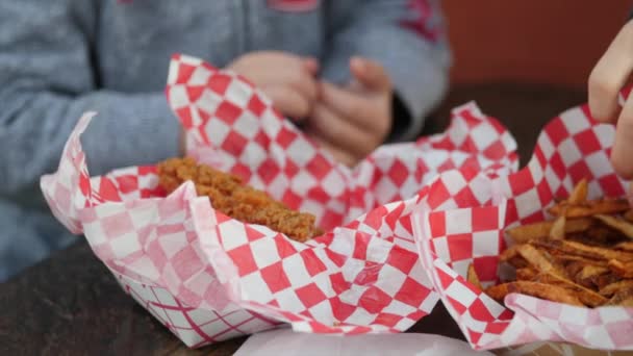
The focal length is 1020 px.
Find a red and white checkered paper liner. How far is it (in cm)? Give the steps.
Position in the image: (258, 255)
Endpoints: (58, 218), (512, 168)
Apparent size = sqrt((512 - 58)^2 + (218 - 168)^2) = 457 px
Real size: about 25.8 cm
Depth = focal length * real size / apparent size = 1020 * 25.8 / 457 = 57.6 cm
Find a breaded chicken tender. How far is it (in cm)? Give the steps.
Position in the image: (236, 198)
Endpoints: (159, 164), (322, 233)
Apparent size = sqrt((322 - 159)^2 + (233 - 164)^2) = 177 px
Real size: about 10.5 cm
Depth = focal length * real size / apparent size = 1020 * 10.5 / 177 = 60.5 cm
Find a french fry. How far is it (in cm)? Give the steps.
Position in the image: (534, 291)
Endpoints: (488, 287), (583, 304)
Apparent size = sqrt((583 - 488)^2 + (304 - 287)^2) = 97 px
Real size: about 5.2 cm
Depth = focal length * real size / apparent size = 1020 * 5.2 / 97 = 54.7 cm
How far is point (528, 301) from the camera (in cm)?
54.8
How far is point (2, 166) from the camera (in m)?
0.77
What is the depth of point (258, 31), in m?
0.89
